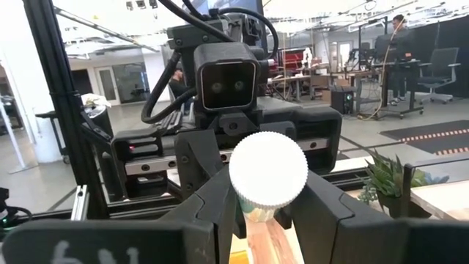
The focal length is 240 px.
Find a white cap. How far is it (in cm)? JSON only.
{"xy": [267, 160], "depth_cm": 8.4}
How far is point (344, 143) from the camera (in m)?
3.285
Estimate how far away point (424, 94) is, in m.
4.645
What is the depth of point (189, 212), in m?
0.063
